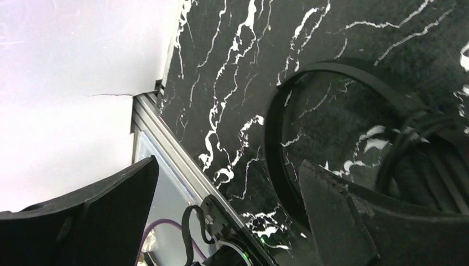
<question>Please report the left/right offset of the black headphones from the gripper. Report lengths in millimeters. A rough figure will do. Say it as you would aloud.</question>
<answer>Right one hundred thirty millimetres</answer>
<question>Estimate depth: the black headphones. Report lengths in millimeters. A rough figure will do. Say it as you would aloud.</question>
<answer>One hundred fifty-four millimetres</answer>
